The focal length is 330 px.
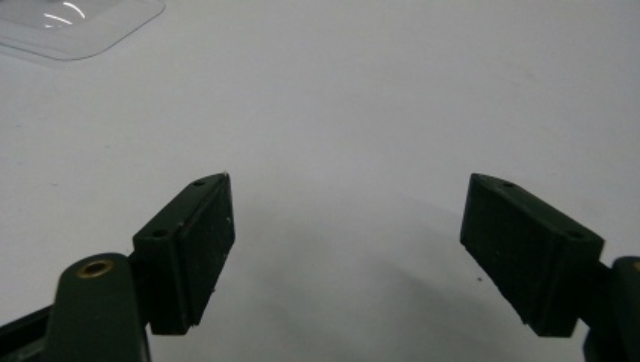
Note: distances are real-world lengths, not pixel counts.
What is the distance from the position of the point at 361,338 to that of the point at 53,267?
121mm

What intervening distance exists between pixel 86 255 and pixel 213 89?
0.110 metres

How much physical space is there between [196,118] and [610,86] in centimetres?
24.9

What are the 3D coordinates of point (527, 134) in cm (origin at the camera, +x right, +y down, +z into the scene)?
(11.2, -2.5, 17.5)

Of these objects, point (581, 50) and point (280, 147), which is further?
point (581, 50)

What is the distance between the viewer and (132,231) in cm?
13.7

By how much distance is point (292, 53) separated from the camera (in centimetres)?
21.7

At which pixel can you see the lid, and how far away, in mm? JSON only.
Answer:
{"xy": [76, 23], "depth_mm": 238}

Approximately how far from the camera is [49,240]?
13.4cm

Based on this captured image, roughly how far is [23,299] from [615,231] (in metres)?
0.237

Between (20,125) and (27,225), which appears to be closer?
(27,225)

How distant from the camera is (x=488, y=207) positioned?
3.35 inches

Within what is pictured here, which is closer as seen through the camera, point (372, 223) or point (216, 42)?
point (372, 223)

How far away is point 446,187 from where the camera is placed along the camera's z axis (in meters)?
0.153

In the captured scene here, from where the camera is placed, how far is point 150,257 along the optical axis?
63mm

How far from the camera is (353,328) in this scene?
11.6 cm

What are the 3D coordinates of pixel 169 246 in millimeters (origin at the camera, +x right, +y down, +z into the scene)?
(-28, 12, 62)

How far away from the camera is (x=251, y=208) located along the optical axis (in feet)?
0.475
